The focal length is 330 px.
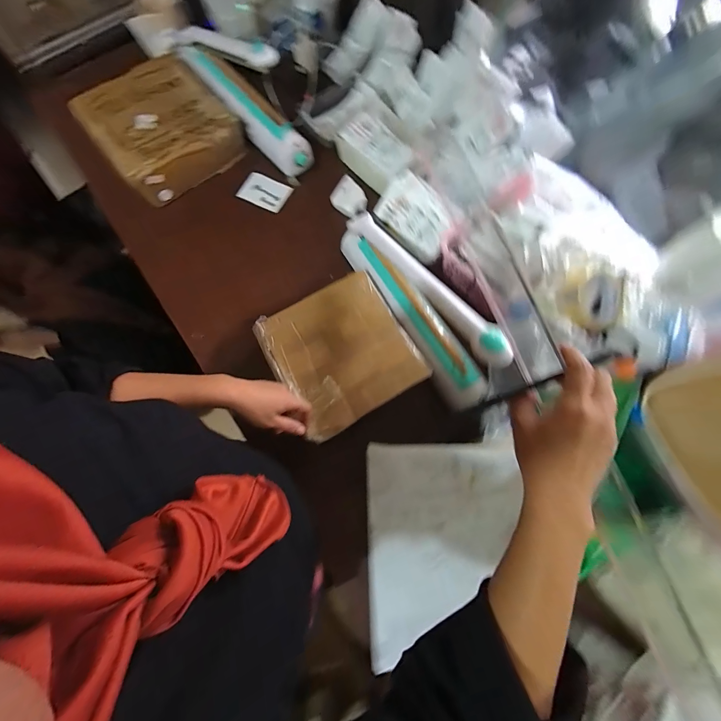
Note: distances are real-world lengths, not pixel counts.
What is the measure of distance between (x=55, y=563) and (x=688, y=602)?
0.694 m

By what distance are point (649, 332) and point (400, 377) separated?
0.376 meters

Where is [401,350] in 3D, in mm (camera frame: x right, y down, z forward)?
(70, -17, 562)

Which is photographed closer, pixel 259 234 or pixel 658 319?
pixel 658 319

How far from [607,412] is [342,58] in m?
0.977

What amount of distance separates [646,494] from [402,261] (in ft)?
1.649

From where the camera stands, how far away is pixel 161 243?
2.326ft

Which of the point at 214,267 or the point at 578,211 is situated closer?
the point at 578,211

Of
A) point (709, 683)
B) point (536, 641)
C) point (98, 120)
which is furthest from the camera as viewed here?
point (98, 120)

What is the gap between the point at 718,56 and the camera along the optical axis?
82.6 centimetres

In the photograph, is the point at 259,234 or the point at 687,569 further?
the point at 259,234

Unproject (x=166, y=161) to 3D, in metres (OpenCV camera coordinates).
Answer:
(-0.401, -0.410, 0.673)

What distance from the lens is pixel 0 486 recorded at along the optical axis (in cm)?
14.0

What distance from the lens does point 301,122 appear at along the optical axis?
74.5 centimetres

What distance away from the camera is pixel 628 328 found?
0.481 metres

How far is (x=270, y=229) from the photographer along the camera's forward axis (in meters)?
0.742

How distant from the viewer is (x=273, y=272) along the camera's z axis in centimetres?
71.9

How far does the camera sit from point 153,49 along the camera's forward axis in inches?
31.42

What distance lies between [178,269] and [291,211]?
278mm

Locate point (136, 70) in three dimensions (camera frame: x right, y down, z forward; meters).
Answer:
(-0.492, -0.637, 0.717)

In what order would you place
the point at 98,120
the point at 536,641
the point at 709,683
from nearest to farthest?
the point at 536,641 → the point at 709,683 → the point at 98,120

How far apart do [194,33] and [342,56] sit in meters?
0.331

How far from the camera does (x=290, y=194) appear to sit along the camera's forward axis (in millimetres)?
753
